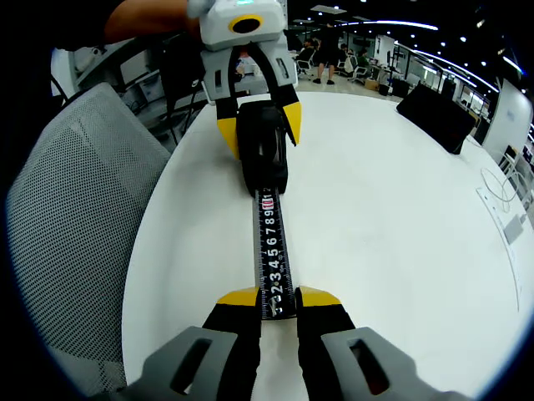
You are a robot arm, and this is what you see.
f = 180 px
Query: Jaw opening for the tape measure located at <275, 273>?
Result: I'd estimate 0.022 metres.
